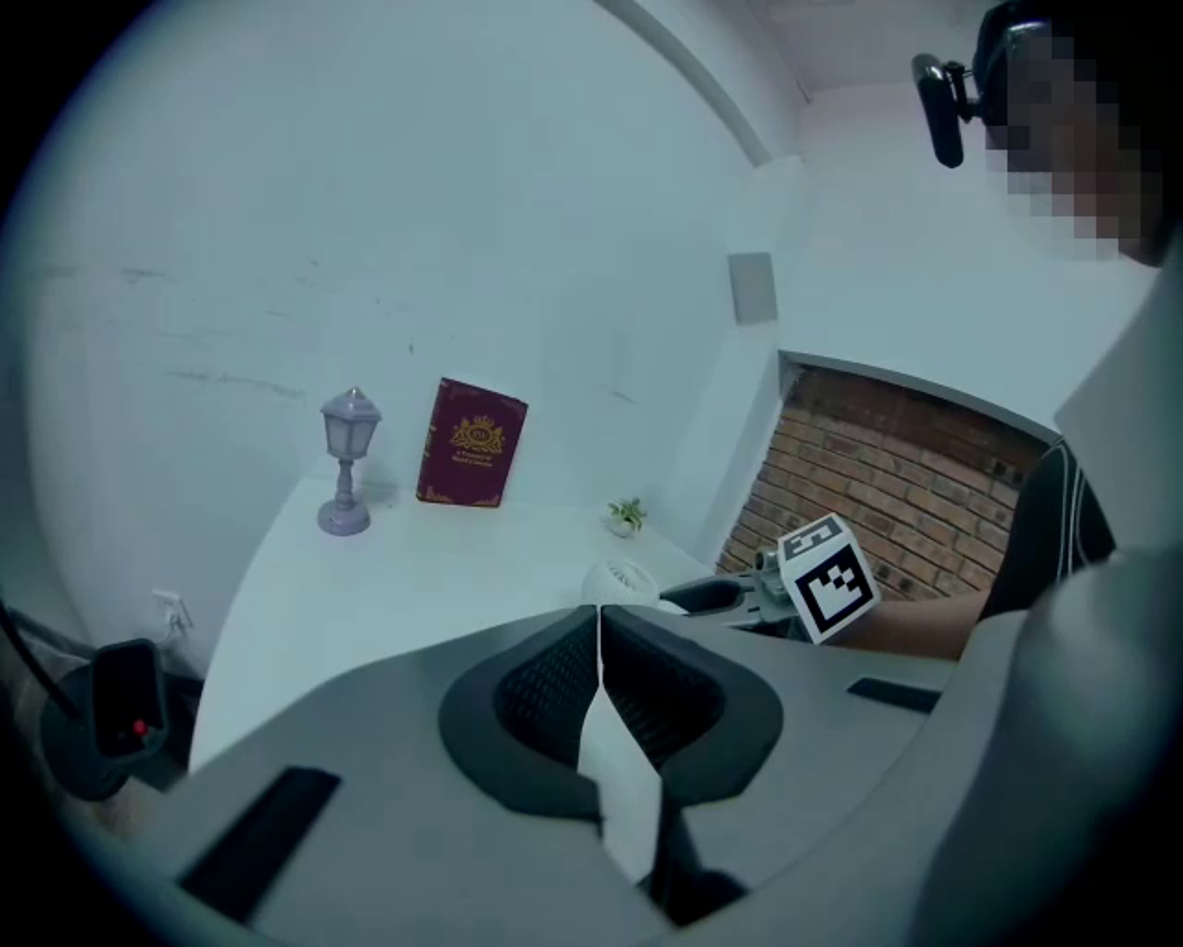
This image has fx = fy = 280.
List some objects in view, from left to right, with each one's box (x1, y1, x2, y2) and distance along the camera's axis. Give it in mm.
1. purple lantern lamp: [318, 387, 381, 536], 263 mm
2. maroon book: [416, 379, 527, 507], 472 mm
3. white round object: [582, 559, 658, 605], 238 mm
4. small potted plant: [606, 498, 647, 538], 613 mm

